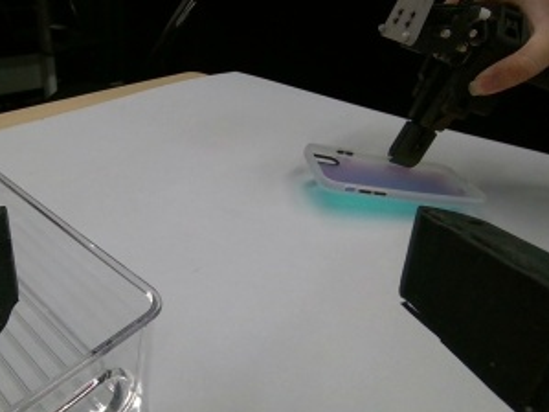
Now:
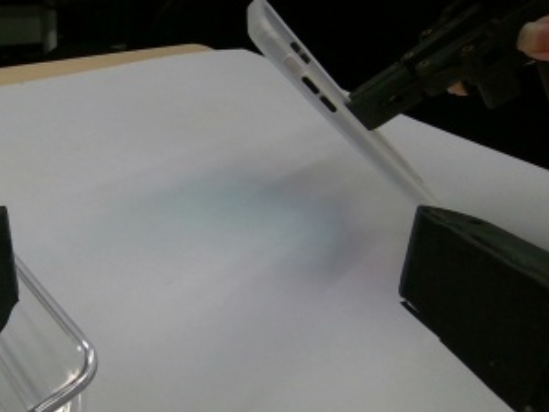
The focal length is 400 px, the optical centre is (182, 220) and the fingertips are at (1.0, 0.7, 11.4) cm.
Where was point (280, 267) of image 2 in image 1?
[295, 253]
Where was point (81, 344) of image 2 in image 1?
[147, 292]
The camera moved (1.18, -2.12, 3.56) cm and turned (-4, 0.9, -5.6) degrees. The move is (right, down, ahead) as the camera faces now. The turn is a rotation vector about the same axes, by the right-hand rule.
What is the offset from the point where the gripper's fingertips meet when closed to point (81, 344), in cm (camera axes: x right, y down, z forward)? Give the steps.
Match in image 1: (147, 292)
Lens distortion: small
Without the rotation = (147, 292) rotated by (4, -0.9, 5.6) degrees = (136, 260)
Shift in y = 260 - 344 = -84 px
Pixels from centre = 260 - 220 = 40 px
Depth = (focal length · move down - pixels from centre · move ahead) / shift = (400 · (-2.12) - 40 · 3.56) / (-84) = (-848 - 142.4) / (-84) = -990.4 / (-84) = 11.8 cm
Right of the camera = (x - centre x) · depth / focal length = (81 - 182) · 11.8 / 400 = -3.0 cm
Down from the camera = (y - centre y) · depth / focal length = (344 - 220) · 11.8 / 400 = 3.7 cm
From the fingertips = (right, down, depth) - fingertips = (-3.0, 3.7, 11.8) - (1.0, 0.7, 11.4) = (-4.0, 3.0, 0.4) cm
Is that point where the fingertips would close? no
